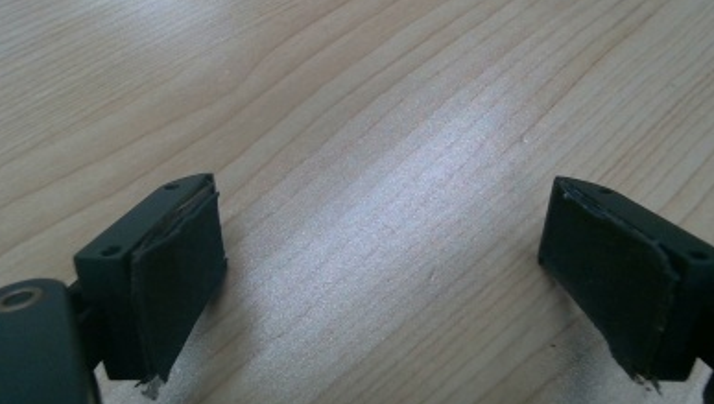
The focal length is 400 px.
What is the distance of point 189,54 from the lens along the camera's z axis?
0.426ft

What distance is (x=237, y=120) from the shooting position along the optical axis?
0.12 m

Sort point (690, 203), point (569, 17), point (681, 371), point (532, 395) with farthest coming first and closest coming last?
point (569, 17) > point (690, 203) > point (532, 395) > point (681, 371)

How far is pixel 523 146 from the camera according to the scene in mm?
119

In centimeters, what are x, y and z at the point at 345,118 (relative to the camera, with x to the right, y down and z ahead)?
(-0.3, -2.5, 12.1)

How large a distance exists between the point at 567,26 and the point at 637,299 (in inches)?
4.23

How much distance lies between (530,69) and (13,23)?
17.2cm

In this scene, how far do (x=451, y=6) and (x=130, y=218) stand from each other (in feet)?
0.41

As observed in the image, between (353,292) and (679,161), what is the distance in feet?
0.34

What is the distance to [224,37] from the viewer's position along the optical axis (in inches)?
5.25

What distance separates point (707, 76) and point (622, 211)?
96mm

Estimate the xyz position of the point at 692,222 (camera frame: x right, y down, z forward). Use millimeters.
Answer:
(93, 6, 110)

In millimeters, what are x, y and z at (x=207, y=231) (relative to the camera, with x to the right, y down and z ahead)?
(-31, 6, 84)

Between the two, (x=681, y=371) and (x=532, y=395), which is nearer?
(x=681, y=371)

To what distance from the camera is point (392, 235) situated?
0.350 ft

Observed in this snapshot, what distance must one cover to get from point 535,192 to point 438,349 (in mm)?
52

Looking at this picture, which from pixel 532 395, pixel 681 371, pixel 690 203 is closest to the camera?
pixel 681 371

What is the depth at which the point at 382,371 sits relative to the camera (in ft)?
0.30

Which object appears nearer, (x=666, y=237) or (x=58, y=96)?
(x=666, y=237)

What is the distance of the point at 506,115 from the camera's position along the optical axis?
0.405ft

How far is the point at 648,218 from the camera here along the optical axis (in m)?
0.07

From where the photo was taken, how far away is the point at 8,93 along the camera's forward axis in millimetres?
122
